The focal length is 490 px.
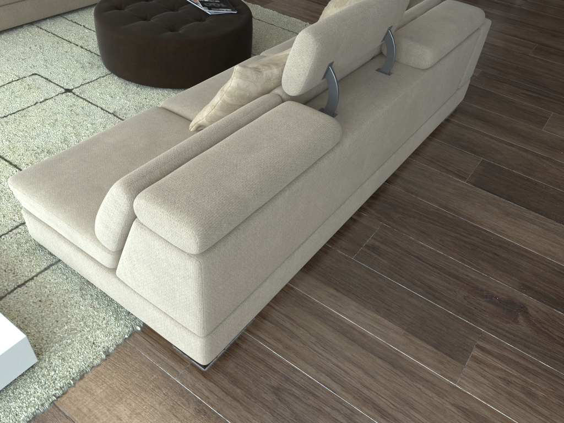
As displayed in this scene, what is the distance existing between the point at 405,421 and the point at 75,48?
10.5 feet

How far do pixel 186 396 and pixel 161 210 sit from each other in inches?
27.8

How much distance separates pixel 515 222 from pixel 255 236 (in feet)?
5.13

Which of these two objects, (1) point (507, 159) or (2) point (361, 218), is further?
(1) point (507, 159)

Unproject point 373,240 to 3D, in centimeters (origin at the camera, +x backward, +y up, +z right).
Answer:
(-228, -14, 43)

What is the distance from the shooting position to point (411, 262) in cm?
219

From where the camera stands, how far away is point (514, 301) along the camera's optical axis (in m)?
2.07

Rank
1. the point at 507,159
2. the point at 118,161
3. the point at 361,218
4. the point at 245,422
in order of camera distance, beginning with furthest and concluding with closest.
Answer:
the point at 507,159, the point at 361,218, the point at 118,161, the point at 245,422

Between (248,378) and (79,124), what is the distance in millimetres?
1824

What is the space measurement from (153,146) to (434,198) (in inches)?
56.6

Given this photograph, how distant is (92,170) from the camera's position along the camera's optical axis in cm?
189

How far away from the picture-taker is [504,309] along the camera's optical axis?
2032 millimetres

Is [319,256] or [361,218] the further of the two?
[361,218]

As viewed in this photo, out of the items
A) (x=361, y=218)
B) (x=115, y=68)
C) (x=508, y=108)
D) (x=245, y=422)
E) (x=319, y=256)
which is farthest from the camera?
(x=508, y=108)

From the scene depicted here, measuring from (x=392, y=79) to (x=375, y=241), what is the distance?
748 millimetres

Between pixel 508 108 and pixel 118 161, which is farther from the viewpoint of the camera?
pixel 508 108

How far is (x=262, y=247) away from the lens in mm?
1608

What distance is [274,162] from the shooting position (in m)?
1.50

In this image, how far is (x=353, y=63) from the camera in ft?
7.21

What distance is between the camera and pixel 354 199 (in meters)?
2.22

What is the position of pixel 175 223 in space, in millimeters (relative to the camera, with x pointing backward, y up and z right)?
(-1297, -31, -282)

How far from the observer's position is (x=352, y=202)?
87.0 inches

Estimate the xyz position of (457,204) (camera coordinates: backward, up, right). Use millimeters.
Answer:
(-2527, 36, 910)
